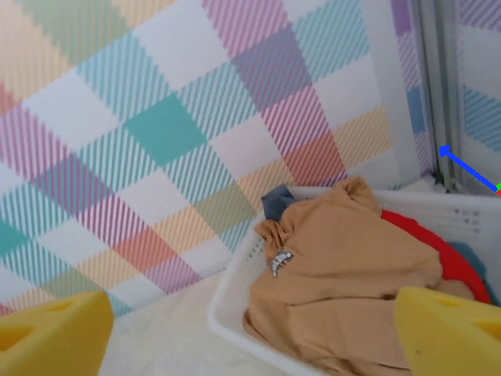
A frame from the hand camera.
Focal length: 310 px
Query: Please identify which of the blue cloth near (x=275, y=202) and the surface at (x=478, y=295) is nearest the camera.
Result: The surface at (x=478, y=295).
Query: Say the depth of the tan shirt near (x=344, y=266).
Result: 36 cm.
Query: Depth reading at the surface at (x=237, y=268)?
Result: 46 cm.
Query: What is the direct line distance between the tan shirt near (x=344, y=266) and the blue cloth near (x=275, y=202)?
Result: 17 cm.
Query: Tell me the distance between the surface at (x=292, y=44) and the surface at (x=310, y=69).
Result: 4 cm.
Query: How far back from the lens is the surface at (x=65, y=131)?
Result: 42 cm.
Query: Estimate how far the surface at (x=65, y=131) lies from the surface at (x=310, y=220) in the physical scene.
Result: 36 cm.
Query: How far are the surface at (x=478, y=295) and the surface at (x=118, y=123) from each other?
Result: 48 cm.
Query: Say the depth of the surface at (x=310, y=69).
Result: 43 cm.
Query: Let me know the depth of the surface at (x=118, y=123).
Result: 43 cm.
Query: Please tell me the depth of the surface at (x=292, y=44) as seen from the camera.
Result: 40 cm.
